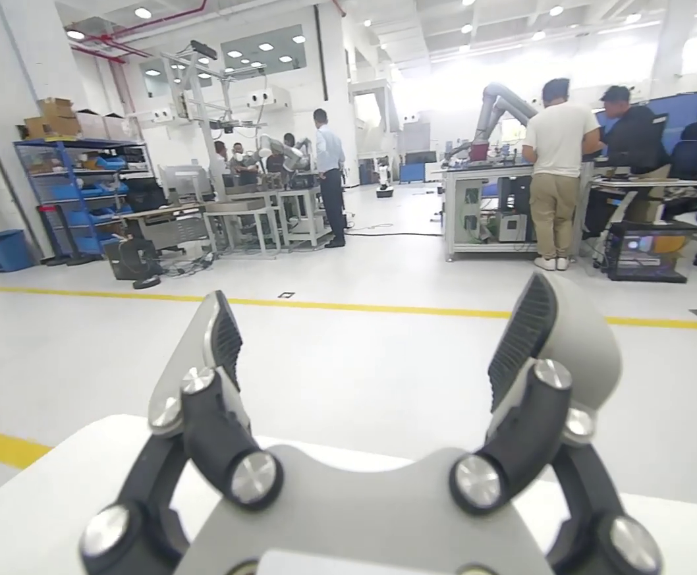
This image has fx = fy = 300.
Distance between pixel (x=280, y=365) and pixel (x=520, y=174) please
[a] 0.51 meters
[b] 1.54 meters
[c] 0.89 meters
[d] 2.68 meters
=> [d] 2.68 meters
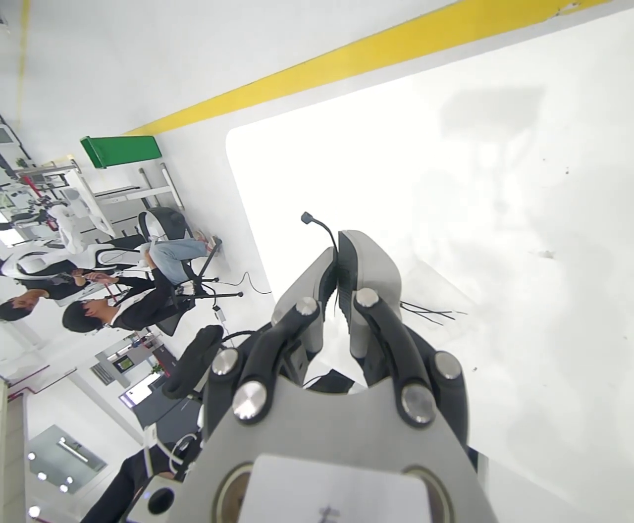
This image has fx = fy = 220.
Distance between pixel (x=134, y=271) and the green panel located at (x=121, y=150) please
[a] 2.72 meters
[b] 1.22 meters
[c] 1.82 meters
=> [b] 1.22 meters
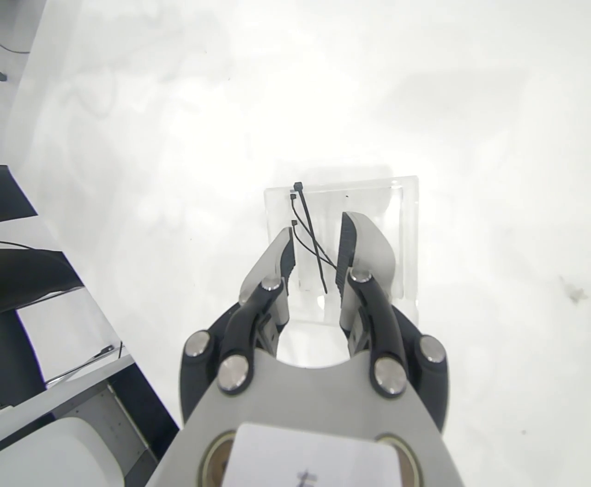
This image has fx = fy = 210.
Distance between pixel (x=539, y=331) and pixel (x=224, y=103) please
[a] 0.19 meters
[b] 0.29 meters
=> [b] 0.29 meters
